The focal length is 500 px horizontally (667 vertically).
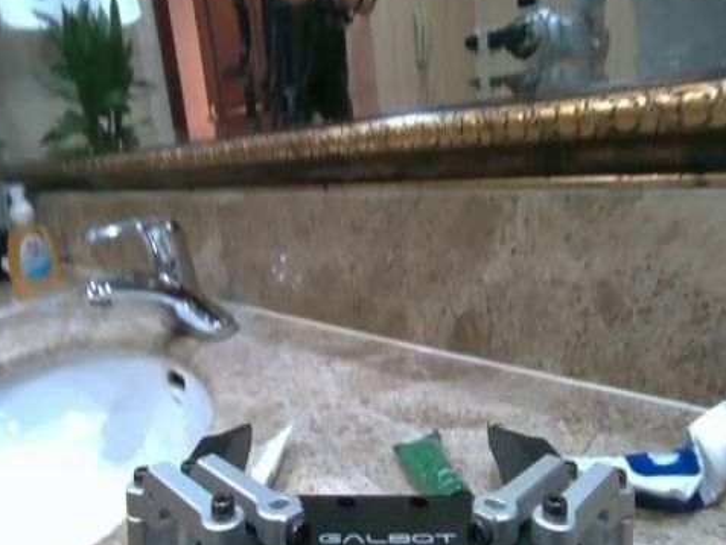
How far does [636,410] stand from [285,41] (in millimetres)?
1404

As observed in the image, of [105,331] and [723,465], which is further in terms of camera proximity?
[105,331]

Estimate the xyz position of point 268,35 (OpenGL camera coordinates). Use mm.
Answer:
(-302, 562, -1559)

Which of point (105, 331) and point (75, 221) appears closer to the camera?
point (105, 331)

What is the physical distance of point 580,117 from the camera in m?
0.374

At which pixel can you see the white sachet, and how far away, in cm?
[268,449], 38.6 cm

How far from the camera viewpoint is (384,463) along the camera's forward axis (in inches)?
14.72

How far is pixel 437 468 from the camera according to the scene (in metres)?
0.334

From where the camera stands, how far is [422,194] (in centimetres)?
48.2

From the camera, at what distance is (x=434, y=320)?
0.500 meters

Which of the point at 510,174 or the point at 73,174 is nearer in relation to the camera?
the point at 510,174

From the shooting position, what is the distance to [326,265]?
1.913 ft

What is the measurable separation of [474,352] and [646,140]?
200 mm

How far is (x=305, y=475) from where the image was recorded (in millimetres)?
375

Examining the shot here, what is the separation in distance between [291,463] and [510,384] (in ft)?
0.641

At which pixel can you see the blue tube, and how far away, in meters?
(682,460), 0.303 meters

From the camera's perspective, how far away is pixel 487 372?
0.456 m

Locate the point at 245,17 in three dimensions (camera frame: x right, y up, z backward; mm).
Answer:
(-377, 611, -1569)

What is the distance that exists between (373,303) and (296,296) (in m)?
0.127
